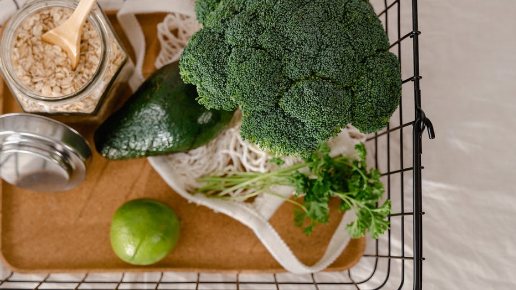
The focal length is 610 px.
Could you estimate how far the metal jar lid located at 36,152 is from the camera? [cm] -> 48.6
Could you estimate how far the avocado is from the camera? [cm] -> 49.4
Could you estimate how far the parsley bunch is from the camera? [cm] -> 48.6
